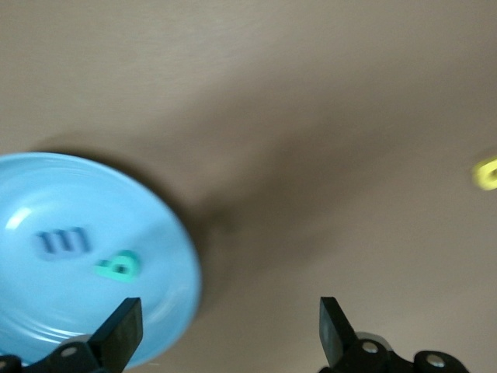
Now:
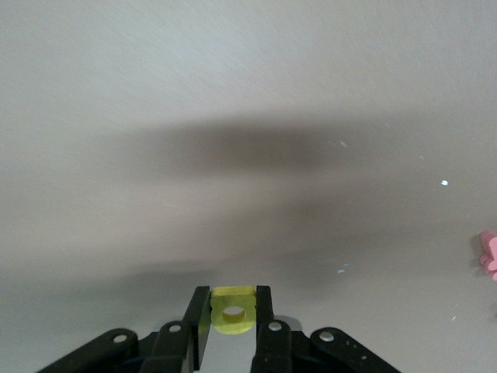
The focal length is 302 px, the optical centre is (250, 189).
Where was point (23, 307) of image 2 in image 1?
[293, 243]
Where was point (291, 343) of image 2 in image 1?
on the gripper
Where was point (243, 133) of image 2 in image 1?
[434, 48]
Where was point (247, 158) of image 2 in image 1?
[439, 67]
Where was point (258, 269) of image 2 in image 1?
[461, 154]
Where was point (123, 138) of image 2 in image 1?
[347, 85]
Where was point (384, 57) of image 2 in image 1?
out of view
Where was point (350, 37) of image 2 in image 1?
out of view
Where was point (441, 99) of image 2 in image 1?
out of view
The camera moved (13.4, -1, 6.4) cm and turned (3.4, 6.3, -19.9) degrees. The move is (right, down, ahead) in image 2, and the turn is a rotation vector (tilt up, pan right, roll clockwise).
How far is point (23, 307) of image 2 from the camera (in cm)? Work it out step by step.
In image 1: (293, 243)
Lens distortion: small
With the camera's turn undone = (293, 243) rotated by (-3.4, -6.3, 19.9) degrees = (236, 267)
Parallax in x = 236 - 23 = 213 px
Pixels from centre = 236 - 250 = -14 px
Depth = (focal length * move right - pixels from centre * move ahead) / parallax = (302 * 13.4 - (-14) * 6.4) / 213 = (4046.8 - (-89.6)) / 213 = 4136.4 / 213 = 19.4 cm
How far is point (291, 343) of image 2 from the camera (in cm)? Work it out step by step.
In image 1: it moves with the camera, so can't triangulate
Depth by eye: about 11.1 cm
